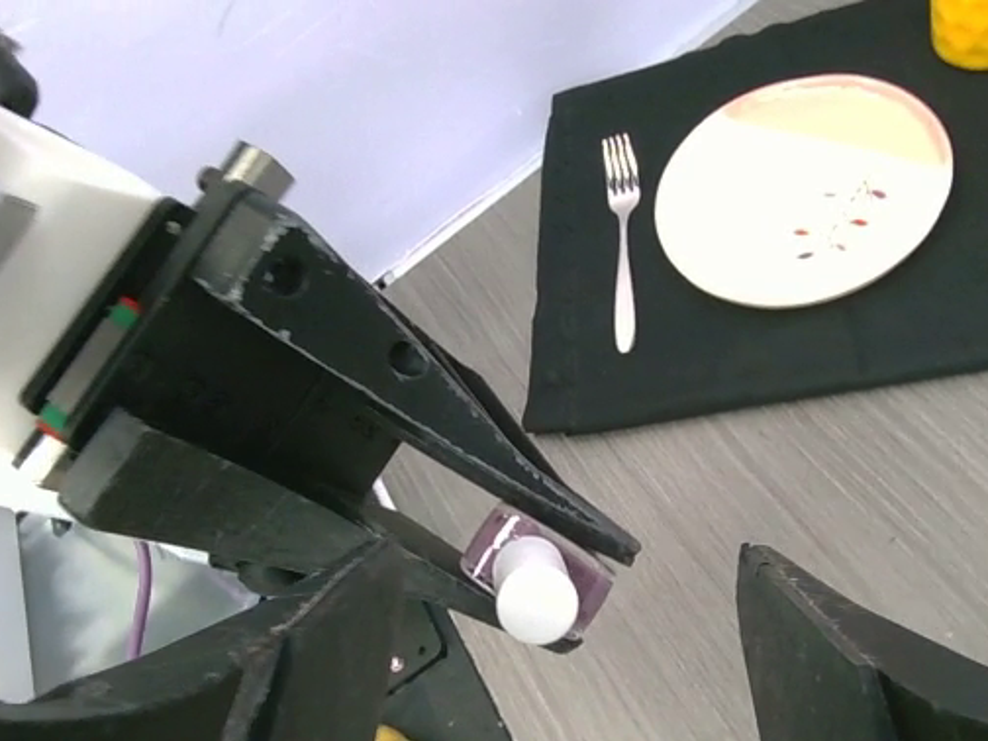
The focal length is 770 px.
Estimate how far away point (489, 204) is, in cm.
70.5
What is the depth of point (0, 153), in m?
0.119
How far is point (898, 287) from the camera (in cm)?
50.3
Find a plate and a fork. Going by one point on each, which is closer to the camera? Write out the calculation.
Plate: pixel (814, 181), depth ≈ 55.6 cm
Fork: pixel (618, 148), depth ≈ 63.2 cm
Compare the depths: 55.6 < 63.2
Answer: plate
